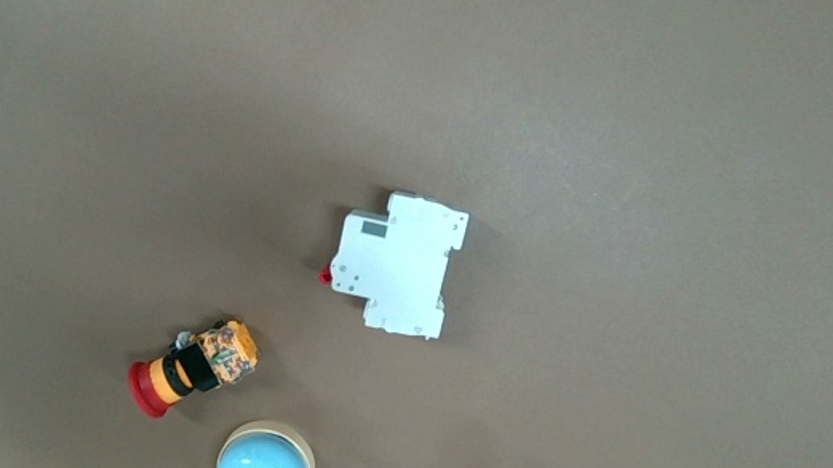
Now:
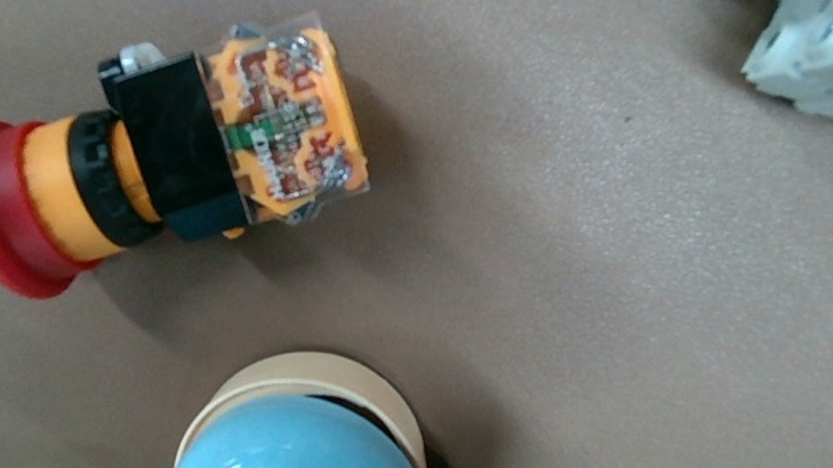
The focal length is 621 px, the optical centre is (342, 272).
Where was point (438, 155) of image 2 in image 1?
[283, 347]
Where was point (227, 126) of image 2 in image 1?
[209, 359]
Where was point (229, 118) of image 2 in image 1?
[210, 356]
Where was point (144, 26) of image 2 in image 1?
[178, 317]
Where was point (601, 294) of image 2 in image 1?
[347, 385]
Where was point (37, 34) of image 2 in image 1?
[141, 323]
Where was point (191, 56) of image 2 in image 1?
[196, 340]
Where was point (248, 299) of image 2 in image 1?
[228, 403]
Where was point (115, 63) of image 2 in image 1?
[174, 345]
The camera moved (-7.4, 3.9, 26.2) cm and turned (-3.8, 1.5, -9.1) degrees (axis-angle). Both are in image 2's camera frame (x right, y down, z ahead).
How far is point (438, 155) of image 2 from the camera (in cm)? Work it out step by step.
Same point in image 1: (283, 347)
Lens distortion: small
Corrected for the turn = (283, 347) rotated by (3.8, -1.5, 9.1) degrees = (259, 294)
Parallax in x = 259 - 438 = -179 px
Pixels from centre = 259 - 342 = -83 px
Depth = (focal length · move right - pixels from centre · move ahead) / parallax = (621 · (-7.4) - (-83) · 26.2) / (-179) = (-4595.4 - (-2174.6)) / (-179) = -2420.8 / (-179) = 13.5 cm
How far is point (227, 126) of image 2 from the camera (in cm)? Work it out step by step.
Same point in image 1: (209, 359)
Lens distortion: small
Corrected for the turn = (209, 359) rotated by (3.8, -1.5, 9.1) degrees = (184, 295)
Parallax in y = 295 - 126 = 169 px
Pixels from centre = 295 - 272 = 23 px
Depth = (focal length · move down - pixels from centre · move ahead) / parallax = (621 · 3.9 - 23 · 26.2) / 169 = (2421.9 - 602.6) / 169 = 1819.3 / 169 = 10.8 cm
